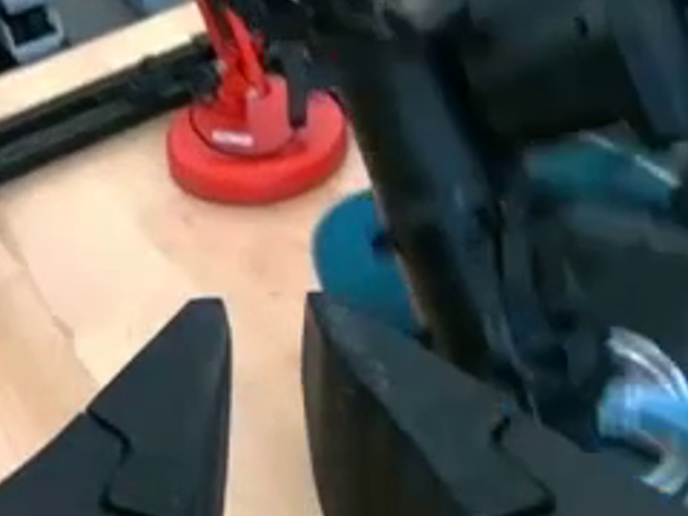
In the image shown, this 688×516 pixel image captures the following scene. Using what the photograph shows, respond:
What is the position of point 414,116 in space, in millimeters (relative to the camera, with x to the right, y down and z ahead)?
(22, -48, 320)

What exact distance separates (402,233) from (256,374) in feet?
0.868

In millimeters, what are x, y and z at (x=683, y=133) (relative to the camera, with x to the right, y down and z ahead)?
(98, -38, 293)

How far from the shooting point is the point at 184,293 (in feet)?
2.109

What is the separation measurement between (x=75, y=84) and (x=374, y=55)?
0.617m

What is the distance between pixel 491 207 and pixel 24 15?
2275 millimetres

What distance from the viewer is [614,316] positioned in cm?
34.4

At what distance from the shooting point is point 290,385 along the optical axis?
577 mm

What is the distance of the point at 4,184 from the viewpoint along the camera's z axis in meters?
0.752

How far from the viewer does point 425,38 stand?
30.5cm

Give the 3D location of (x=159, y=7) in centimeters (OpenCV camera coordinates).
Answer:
(-58.1, -78.9, 282.0)

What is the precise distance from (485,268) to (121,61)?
2.111ft

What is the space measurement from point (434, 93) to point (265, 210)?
1.318 feet

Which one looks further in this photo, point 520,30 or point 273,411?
point 273,411

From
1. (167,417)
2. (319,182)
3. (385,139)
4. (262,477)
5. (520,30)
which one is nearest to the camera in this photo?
(167,417)

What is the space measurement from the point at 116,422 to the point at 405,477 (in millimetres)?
23

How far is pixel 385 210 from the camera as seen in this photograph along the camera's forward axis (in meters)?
0.345

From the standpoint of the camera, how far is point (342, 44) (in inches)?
12.49

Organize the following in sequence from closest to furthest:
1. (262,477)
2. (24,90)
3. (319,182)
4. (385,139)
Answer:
(385,139) < (262,477) < (319,182) < (24,90)

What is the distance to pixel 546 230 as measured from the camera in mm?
339

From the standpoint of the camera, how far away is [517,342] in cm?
34.4

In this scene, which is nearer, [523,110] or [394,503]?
[394,503]

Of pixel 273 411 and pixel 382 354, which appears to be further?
pixel 273 411
